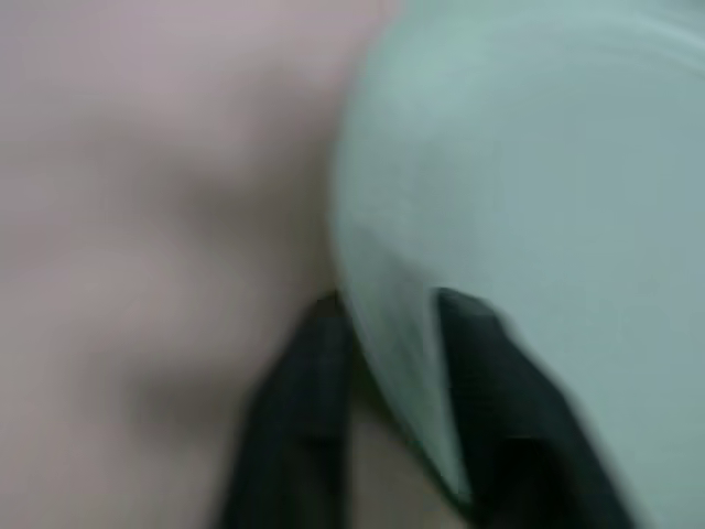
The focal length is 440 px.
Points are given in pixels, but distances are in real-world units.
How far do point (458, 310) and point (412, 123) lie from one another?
5.8 cm

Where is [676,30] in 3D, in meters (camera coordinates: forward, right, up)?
(0.156, 0.117, 0.086)

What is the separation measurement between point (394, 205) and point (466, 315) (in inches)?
1.55

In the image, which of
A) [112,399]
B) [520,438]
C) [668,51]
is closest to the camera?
[520,438]

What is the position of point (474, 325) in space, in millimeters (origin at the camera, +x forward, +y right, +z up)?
(78, 22, -11)

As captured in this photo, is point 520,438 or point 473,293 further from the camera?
point 473,293

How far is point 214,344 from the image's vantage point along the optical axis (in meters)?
0.096

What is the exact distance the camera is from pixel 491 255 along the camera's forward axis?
11.3 centimetres

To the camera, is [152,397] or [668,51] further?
[668,51]

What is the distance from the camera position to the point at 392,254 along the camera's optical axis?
10.3 cm

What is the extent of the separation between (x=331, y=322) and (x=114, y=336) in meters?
0.050

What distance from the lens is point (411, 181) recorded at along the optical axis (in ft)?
0.374

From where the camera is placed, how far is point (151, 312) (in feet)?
0.319

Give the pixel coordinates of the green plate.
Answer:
[529,197]

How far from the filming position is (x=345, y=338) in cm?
7.7

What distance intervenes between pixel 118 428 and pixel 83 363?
0.016 m

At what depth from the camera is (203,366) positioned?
0.093 metres

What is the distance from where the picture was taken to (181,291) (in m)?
0.101
